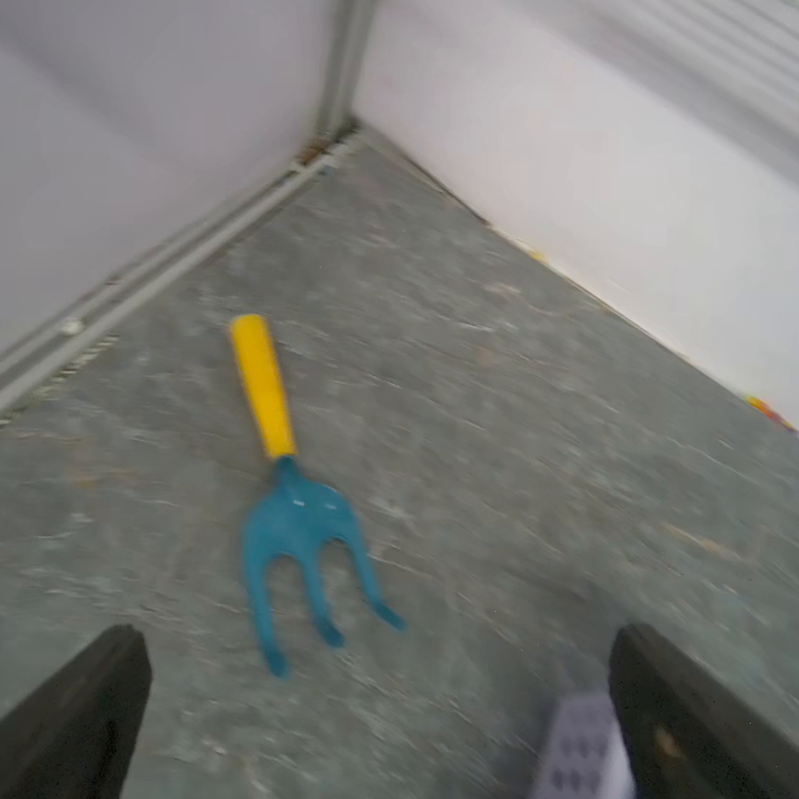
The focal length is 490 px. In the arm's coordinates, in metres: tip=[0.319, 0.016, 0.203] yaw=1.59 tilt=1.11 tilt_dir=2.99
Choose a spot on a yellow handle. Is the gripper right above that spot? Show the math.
Yellow handle: at (251, 338)
Where the gripper would land: (251, 707)
Gap right in the image ≈ -0.028 m
Gap up in the image ≈ 0.200 m
Image right, in the arm's axes = (cos(yaw), sin(yaw)) = (cos(1.59), sin(1.59)) = (-0.019, 1.000)
Image up, in the arm's axes = (-sin(yaw), cos(yaw)) = (-1.000, -0.019)
Move = gap right × image right + gap up × image up = -0.028 × (-0.019, 1.000) + 0.200 × (-1.000, -0.019) = (-0.199, -0.032) m
New position = tip + move = (0.319, 0.016) + (-0.199, -0.032) = (0.120, -0.016) m
Length of the move = √((-0.199)² + (-0.032)²) = 0.202 m
Lined up (within 0.02 m)? 0.202 ≥ 0.02, so no
